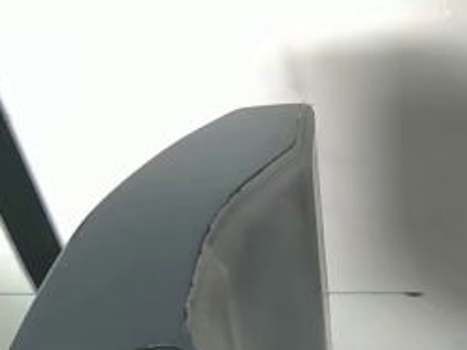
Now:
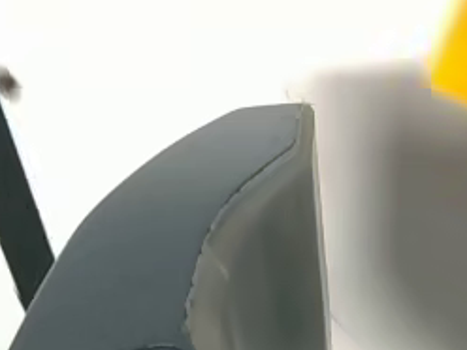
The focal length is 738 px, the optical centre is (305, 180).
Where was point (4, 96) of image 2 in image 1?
out of view
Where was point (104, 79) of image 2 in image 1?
out of view
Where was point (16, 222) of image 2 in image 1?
out of view
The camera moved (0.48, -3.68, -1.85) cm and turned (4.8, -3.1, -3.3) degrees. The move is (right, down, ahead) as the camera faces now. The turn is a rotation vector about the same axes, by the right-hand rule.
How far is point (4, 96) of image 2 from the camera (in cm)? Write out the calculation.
Same point in image 1: out of view, so can't triangulate
Depth by eye ~ 21.9 cm
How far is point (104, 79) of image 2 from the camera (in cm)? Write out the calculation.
Same point in image 1: out of view, so can't triangulate
Depth by eye ~ 20.7 cm
